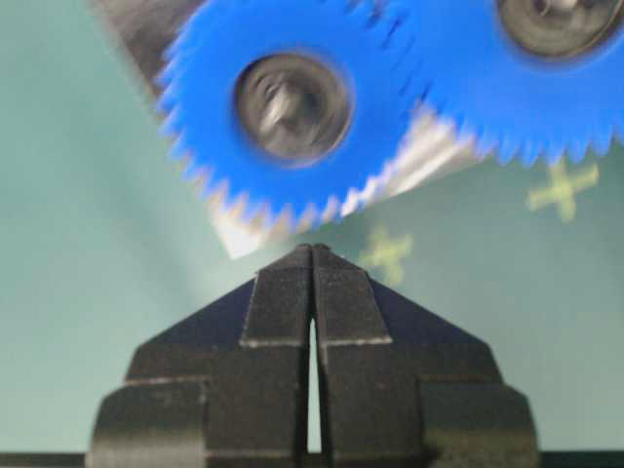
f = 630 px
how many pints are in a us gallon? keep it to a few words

eight pints

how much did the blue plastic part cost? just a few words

can't tell from the photo

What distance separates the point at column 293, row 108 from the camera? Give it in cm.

15.2

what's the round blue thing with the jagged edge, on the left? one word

gear

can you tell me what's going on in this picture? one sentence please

a black two-fingered gripper points toward two bright blue toothed wheels on a green surface that has a couple of yellowish cross marks.

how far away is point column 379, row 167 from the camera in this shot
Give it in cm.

16.4

